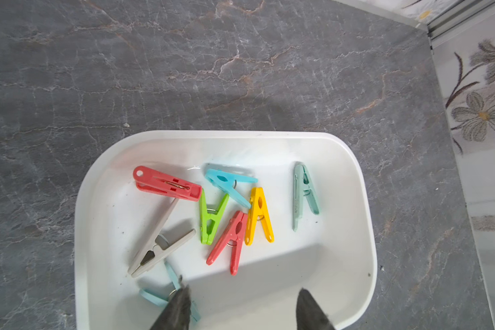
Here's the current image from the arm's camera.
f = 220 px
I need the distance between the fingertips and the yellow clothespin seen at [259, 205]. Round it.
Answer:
0.14m
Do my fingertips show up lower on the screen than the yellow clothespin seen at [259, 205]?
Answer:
yes
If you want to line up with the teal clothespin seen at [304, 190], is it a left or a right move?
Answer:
right
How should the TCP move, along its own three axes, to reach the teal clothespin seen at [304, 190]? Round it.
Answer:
right: 0.07m / down: 0.05m / forward: 0.16m
